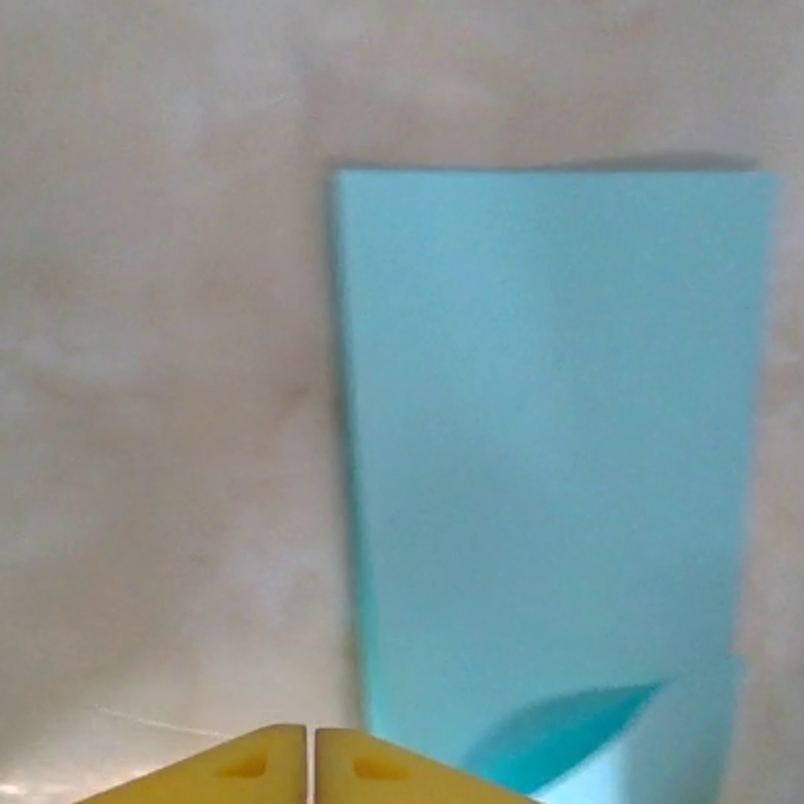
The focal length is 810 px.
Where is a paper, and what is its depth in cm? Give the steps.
Position in the image: (553, 328)
Edges: (553, 172), (553, 698)
Size in the image = 698 - 172 = 526 px
Physical size ~ 9.2 cm
Depth = focal length * physical size / size in the image = 810 * 9.2 / 526 = 14.2 cm
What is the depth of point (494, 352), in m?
0.127
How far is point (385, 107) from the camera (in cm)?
10.9
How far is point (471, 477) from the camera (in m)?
0.129
